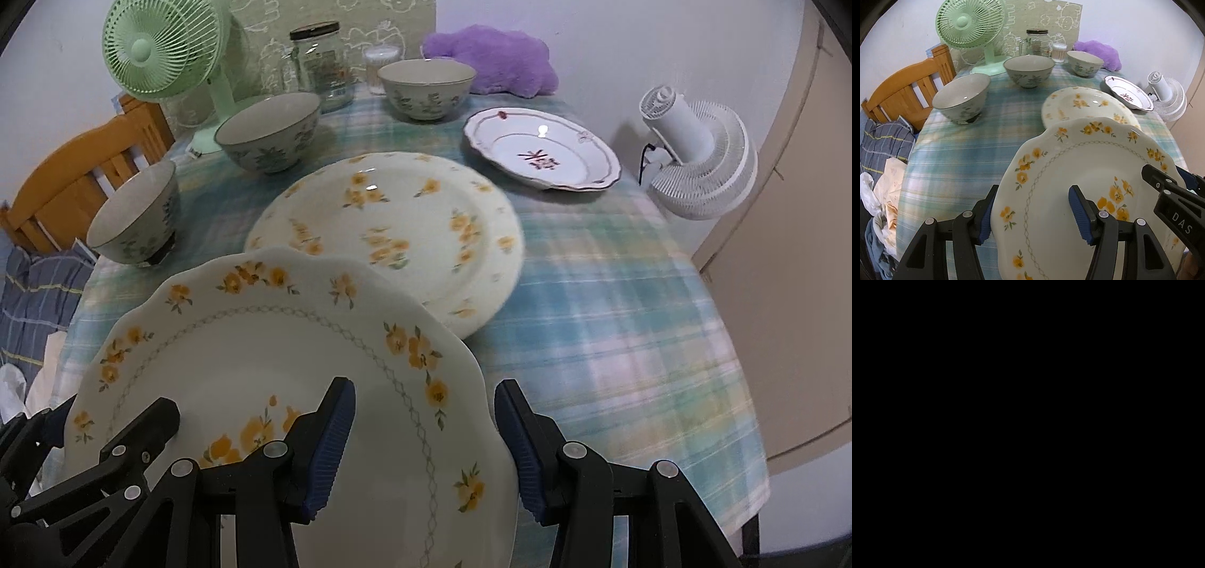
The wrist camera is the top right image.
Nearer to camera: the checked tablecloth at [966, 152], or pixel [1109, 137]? pixel [1109, 137]
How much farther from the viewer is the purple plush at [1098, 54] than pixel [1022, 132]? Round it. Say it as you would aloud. seven inches
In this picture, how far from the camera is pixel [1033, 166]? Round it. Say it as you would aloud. five inches
